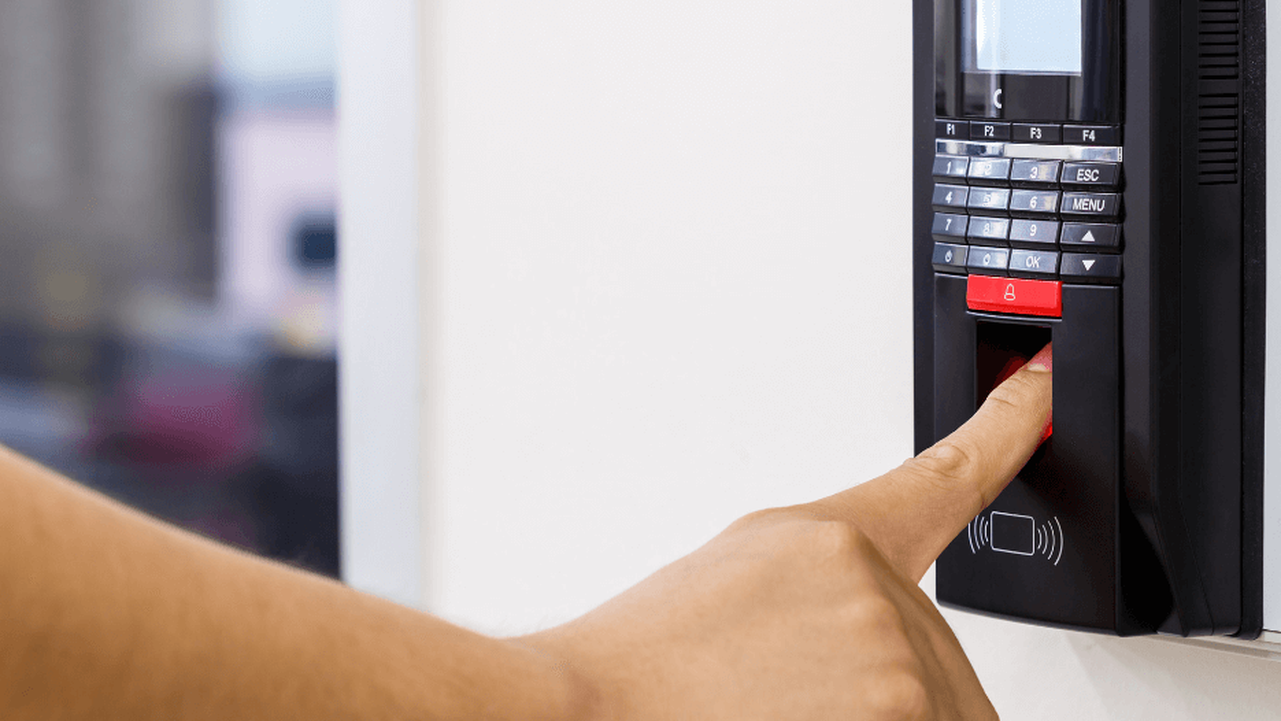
width across the keypad located at <1028, 199> ... 0.046 metres
the speaker grille located at <1218, 85> to the black wall-mounted terminal located at <1095, 228> dist ... 0.045 metres
